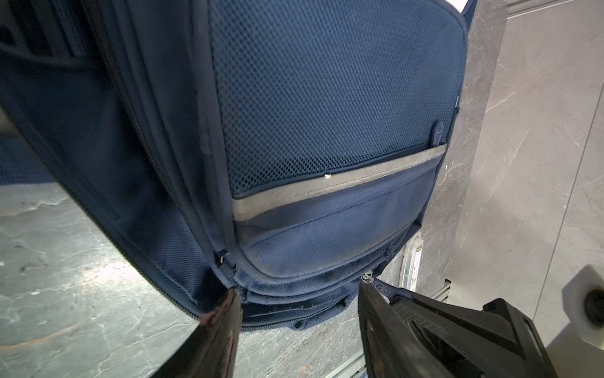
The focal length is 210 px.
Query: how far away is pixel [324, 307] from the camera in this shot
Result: I'd say 182 millimetres.
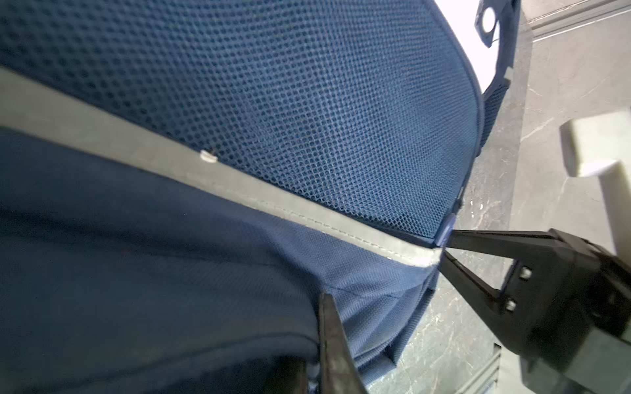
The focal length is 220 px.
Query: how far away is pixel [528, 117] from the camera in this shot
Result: I'd say 542 millimetres.
